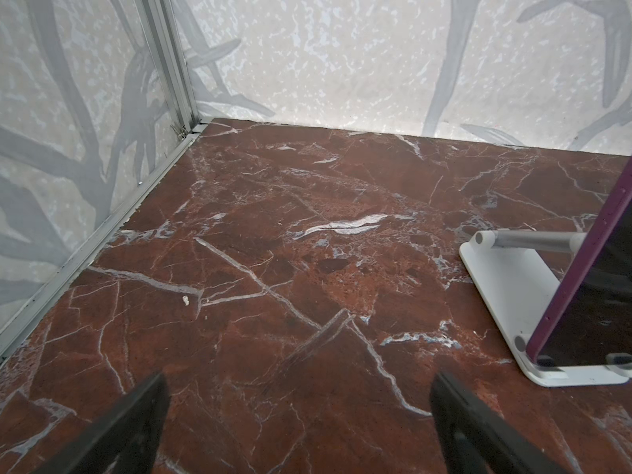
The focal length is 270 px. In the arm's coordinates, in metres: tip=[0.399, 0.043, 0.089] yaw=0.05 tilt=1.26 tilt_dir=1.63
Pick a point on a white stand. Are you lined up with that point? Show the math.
White stand: pixel (515, 282)
Where the gripper would land, going straight down: (298, 441)
Error right in the picture ~ 0.170 m
Error up in the picture ~ 0.092 m
Picture right, in the arm's axes = (cos(yaw), sin(yaw)) = (cos(0.05), sin(0.05)) = (0.999, 0.050)
Picture up, in the arm's axes = (-sin(yaw), cos(yaw)) = (-0.050, 0.999)
Move = error right * picture right + error up * picture up = 0.170 * (0.999, 0.050) + 0.092 * (-0.050, 0.999) = (0.165, 0.100) m
Target = tip + move = (0.399, 0.043) + (0.165, 0.100) = (0.564, 0.143) m
Distance to move = sqrt(0.165**2 + 0.100**2) = 0.193 m
Lined up (within 0.02 m)? 0.193 >= 0.02, so no
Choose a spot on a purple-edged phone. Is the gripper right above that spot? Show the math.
Purple-edged phone: pixel (613, 310)
Where the gripper would land, going straight down: (298, 441)
Error right in the picture ~ 0.166 m
Error up in the picture ~ 0.041 m
Picture right, in the arm's axes = (cos(yaw), sin(yaw)) = (cos(0.05), sin(0.05)) = (0.999, 0.050)
Picture up, in the arm's axes = (-sin(yaw), cos(yaw)) = (-0.050, 0.999)
Move = error right * picture right + error up * picture up = 0.166 * (0.999, 0.050) + 0.041 * (-0.050, 0.999) = (0.164, 0.049) m
Target = tip + move = (0.399, 0.043) + (0.164, 0.049) = (0.563, 0.092) m
Distance to move = sqrt(0.164**2 + 0.049**2) = 0.171 m
Lined up (within 0.02 m)? 0.171 >= 0.02, so no
